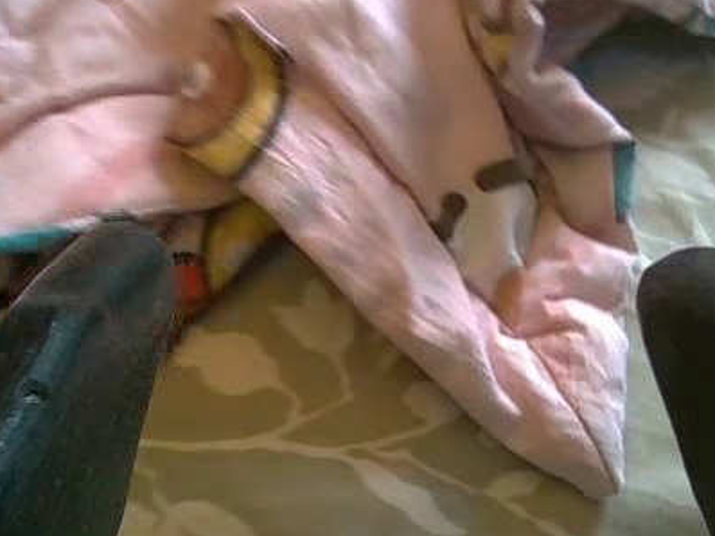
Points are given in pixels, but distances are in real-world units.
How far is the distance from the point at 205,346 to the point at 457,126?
0.125 m

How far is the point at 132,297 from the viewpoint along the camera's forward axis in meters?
0.084

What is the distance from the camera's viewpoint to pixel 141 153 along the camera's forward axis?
242mm

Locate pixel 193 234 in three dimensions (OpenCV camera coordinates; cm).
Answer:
(-5.9, -1.2, 25.6)

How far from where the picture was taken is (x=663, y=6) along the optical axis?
0.289 meters

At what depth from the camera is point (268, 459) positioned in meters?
0.265

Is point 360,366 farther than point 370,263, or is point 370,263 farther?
point 360,366

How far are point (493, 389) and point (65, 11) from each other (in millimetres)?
233

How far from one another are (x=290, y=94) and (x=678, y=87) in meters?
0.207

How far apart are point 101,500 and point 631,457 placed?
231mm

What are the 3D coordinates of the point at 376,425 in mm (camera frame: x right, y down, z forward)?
(6, 57, 268)

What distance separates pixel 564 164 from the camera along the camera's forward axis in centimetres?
28.6

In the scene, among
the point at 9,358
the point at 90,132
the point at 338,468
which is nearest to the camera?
the point at 9,358

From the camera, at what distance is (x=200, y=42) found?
0.253 metres

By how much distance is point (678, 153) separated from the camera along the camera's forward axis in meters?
0.328

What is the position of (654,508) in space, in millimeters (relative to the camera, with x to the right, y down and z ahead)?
(105, 85, 258)

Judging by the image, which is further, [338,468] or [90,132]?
[338,468]

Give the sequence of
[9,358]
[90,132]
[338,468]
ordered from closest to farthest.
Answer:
1. [9,358]
2. [90,132]
3. [338,468]

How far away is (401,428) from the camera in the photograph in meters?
0.267

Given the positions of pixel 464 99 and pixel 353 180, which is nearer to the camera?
pixel 353 180

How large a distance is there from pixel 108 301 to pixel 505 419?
0.657ft

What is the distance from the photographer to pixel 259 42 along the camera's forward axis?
0.243 metres

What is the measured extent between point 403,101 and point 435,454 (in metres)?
0.127
